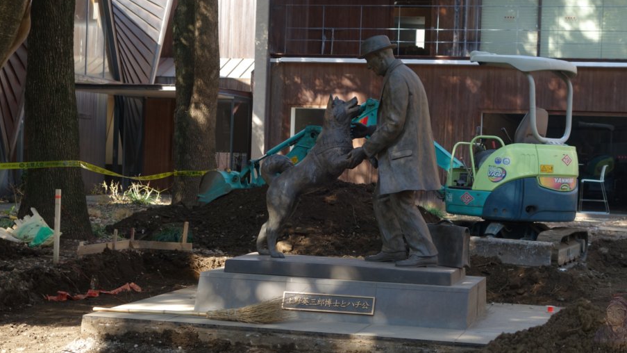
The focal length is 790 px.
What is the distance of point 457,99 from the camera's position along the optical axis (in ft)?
66.5

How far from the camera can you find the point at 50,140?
39.4 feet

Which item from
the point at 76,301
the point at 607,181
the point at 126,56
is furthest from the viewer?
the point at 126,56

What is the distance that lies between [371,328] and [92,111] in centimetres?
1899

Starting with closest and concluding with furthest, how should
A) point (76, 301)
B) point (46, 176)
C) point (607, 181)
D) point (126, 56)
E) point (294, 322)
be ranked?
point (294, 322)
point (76, 301)
point (46, 176)
point (607, 181)
point (126, 56)

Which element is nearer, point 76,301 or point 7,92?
point 76,301

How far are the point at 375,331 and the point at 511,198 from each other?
578 cm

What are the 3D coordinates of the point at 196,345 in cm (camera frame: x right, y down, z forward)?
(-103, 148, 700)

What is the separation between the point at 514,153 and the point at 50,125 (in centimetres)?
700

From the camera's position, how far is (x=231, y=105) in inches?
890

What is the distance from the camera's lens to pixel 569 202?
1196cm

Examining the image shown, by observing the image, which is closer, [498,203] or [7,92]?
[498,203]

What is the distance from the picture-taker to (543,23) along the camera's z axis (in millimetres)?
20512

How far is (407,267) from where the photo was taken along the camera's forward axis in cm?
725

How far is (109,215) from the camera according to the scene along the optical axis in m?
16.4

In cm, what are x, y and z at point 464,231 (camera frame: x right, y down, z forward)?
(144, 53, 759)

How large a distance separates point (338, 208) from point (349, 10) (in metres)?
10.9

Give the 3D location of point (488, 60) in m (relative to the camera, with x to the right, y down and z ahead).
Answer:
(2.77, -1.83, 12.56)

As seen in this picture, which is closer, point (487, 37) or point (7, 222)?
point (7, 222)

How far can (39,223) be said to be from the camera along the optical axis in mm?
11387

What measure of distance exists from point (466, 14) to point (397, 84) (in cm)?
1461

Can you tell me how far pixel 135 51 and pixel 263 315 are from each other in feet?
69.7

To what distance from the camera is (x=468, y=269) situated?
10.6 m
